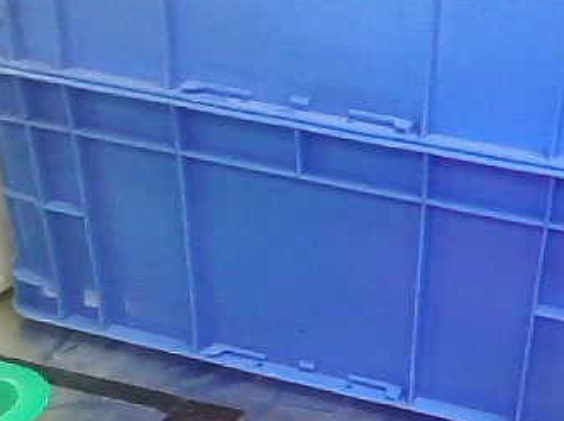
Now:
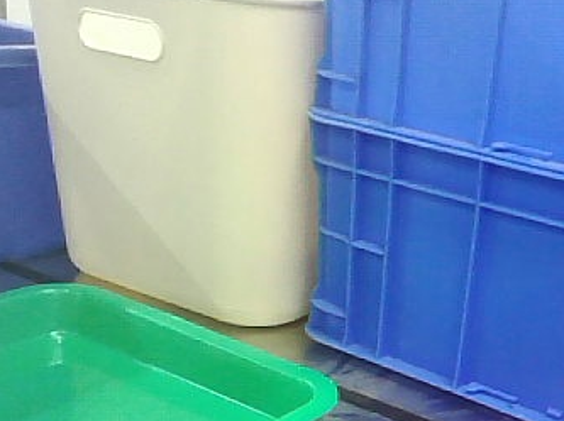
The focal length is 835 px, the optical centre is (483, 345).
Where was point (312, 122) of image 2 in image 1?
out of view
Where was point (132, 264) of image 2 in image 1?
out of view
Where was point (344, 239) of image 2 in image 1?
[34, 201]
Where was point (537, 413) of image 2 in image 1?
[289, 368]
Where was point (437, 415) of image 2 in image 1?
[180, 384]
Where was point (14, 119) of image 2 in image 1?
out of view
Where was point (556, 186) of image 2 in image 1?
[262, 129]
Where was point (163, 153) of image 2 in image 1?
out of view
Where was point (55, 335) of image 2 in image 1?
out of view
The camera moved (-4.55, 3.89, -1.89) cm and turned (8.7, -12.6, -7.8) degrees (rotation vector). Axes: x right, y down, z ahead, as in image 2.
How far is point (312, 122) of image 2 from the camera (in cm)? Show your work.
In image 1: out of view, so can't triangulate
Depth ≈ 54.7 cm
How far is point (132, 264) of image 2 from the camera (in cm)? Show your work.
In image 1: out of view, so can't triangulate
Depth ≈ 63.8 cm
